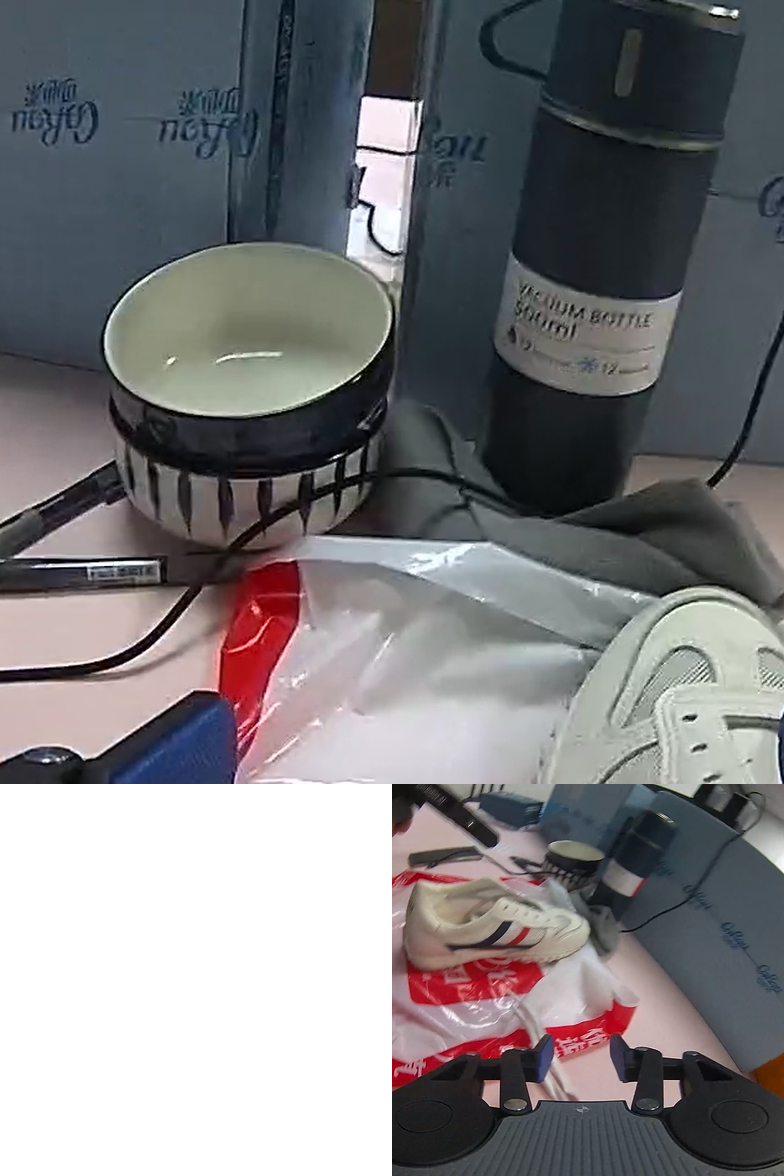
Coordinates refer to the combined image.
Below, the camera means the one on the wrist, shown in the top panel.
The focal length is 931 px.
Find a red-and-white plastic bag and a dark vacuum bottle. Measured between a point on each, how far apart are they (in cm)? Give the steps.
Red-and-white plastic bag: at (367, 682), depth ≈ 30.3 cm
Dark vacuum bottle: at (614, 234), depth ≈ 31.0 cm
Offset in the image plane ≈ 17.3 cm
Depth offset = 31.0 - 30.3 = 0.7 cm
Total distance = √(offset in the image plane² + depth offset²) = √(17.3² + 0.7²) = 17.3 cm
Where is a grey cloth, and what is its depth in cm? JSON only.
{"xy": [650, 534], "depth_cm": 34.4}
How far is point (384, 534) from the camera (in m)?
0.36
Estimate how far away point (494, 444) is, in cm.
37.4
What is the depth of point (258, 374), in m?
0.38
